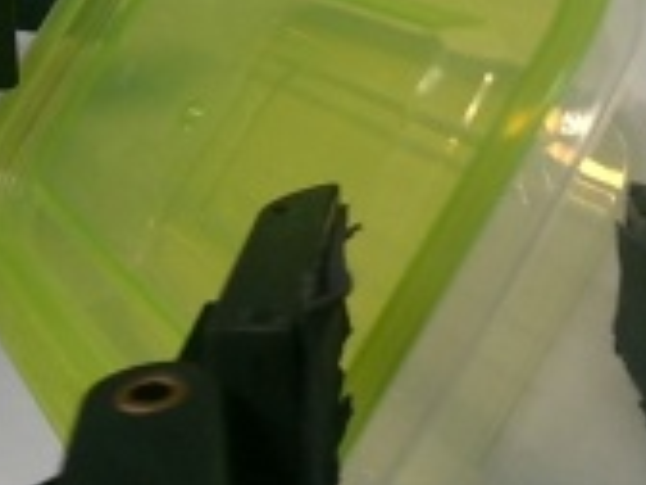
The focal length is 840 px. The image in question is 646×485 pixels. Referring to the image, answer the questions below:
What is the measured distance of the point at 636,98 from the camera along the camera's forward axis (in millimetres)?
150

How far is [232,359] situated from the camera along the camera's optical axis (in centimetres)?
7.2

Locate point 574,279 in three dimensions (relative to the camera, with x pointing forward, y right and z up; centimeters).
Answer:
(14.6, 4.5, -0.7)

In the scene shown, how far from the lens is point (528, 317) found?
0.150 metres

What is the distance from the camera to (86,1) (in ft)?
0.640

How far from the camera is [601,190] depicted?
149mm

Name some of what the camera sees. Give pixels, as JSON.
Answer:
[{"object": "container", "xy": [274, 55]}]

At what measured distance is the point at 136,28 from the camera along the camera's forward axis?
0.624ft

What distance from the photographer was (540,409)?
143 millimetres

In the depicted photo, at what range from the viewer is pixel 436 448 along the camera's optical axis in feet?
0.508
